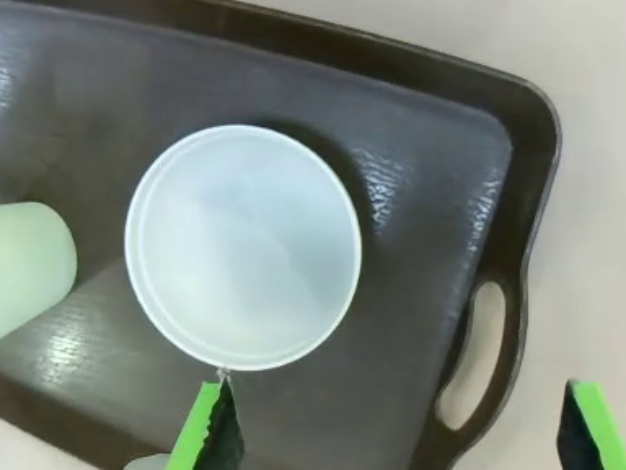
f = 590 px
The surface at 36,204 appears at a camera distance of 33.8 cm.
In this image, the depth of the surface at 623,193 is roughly 28.4 cm.
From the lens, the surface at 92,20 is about 32.4 cm away.
